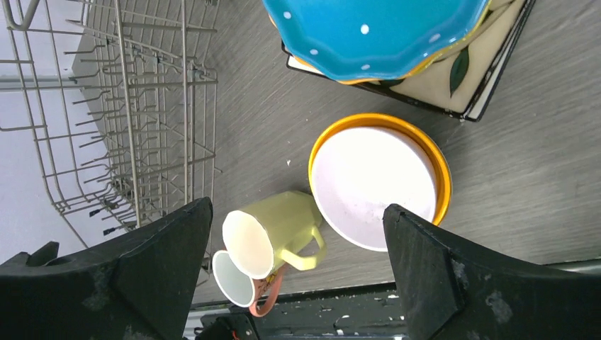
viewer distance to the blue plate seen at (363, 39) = 24.4 cm
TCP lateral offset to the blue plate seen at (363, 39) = 5.2 cm to the right
